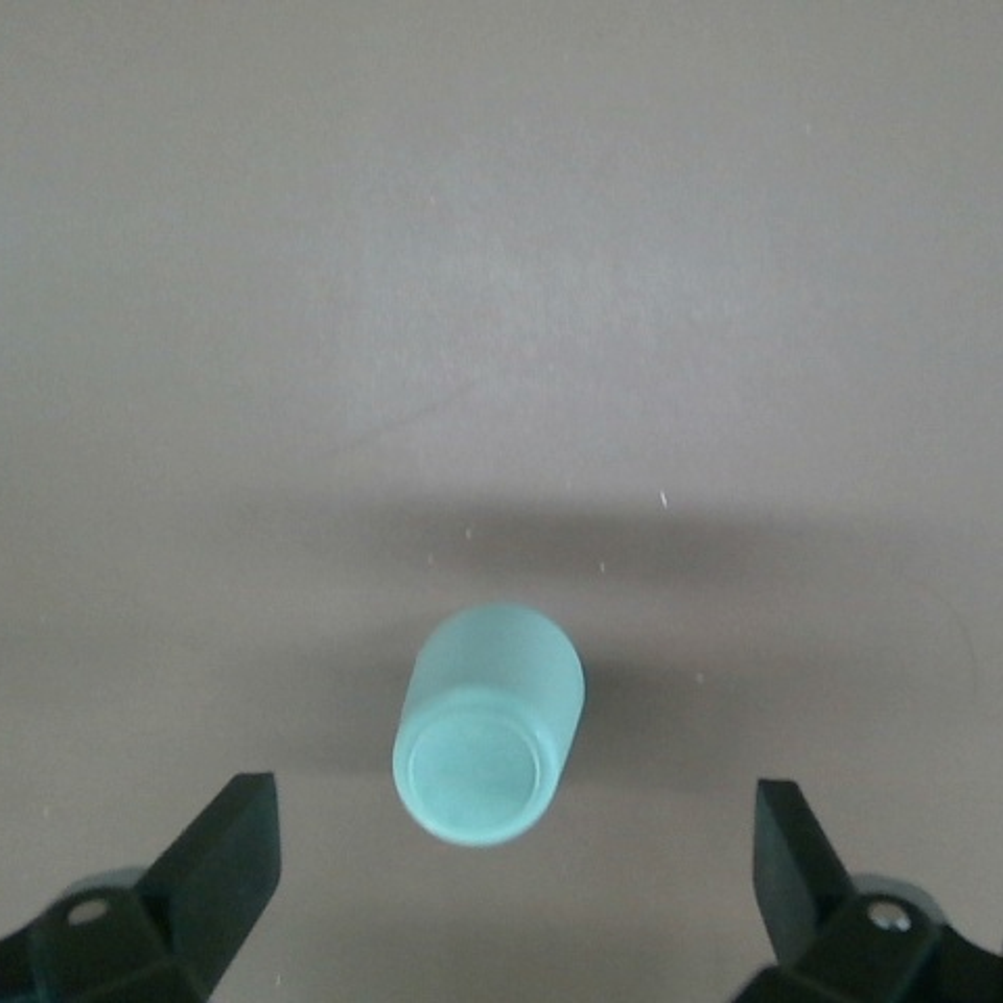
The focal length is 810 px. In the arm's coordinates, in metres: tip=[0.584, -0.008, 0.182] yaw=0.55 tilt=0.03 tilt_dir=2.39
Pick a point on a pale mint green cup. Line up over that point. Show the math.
Pale mint green cup: at (487, 721)
Going straight down, the gripper lands at: (552, 606)
Offset right in the picture ≈ -0.019 m
Offset up in the picture ≈ -0.019 m
Picture right, in the arm's axes = (cos(yaw), sin(yaw)) = (cos(0.55), sin(0.55)) = (0.853, 0.523)
Picture up, in the arm's axes = (-sin(yaw), cos(yaw)) = (-0.523, 0.853)
Move = offset right × picture right + offset up × picture up = -0.019 × (0.853, 0.523) + (-0.019) × (-0.523, 0.853) = (-0.006, -0.026) m
New position = tip + move = (0.584, -0.008) + (-0.006, -0.026) = (0.578, -0.034) m
Distance to move = √((-0.006)² + (-0.026)²) = 0.027 m
Lined up before moving (within 0.02 m)? 0.027 ≥ 0.02, so no
